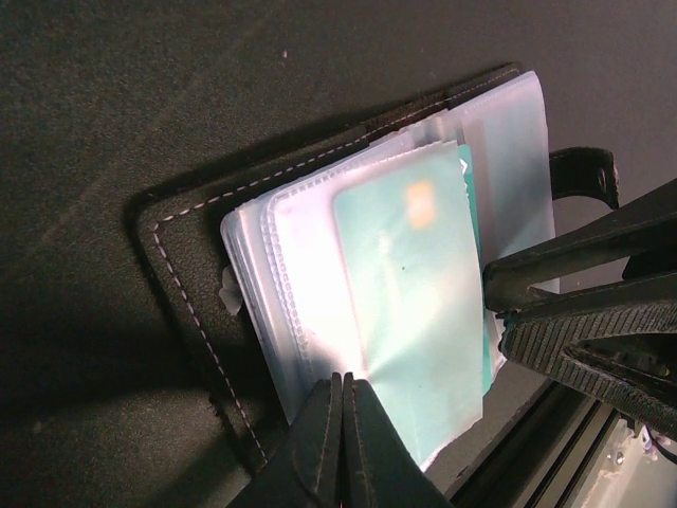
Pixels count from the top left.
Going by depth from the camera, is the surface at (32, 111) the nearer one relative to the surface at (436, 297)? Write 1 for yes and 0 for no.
1
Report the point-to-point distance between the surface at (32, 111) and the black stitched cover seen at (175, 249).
about 30 mm
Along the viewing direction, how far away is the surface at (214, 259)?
about 84 mm
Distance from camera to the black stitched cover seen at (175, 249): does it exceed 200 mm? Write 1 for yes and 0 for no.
0
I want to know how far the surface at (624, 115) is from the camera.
about 271 mm
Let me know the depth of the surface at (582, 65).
about 212 mm
